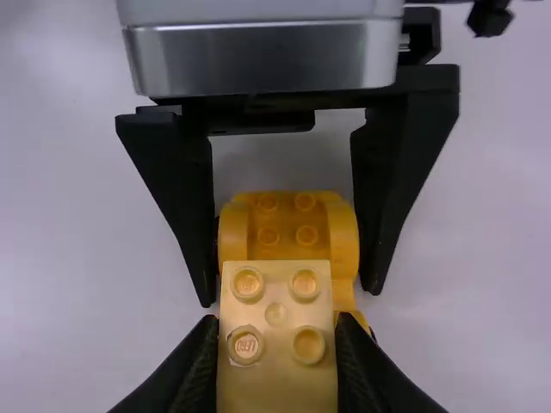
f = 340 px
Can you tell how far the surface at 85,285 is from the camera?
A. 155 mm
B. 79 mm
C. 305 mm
A.
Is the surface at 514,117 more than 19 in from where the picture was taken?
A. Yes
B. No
B.
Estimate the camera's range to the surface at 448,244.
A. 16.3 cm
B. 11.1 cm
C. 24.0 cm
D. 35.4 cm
A.
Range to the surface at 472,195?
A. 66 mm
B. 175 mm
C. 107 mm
B.
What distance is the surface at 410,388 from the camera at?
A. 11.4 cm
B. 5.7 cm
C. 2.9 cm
B.
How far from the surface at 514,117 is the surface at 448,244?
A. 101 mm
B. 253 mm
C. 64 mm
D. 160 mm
A.
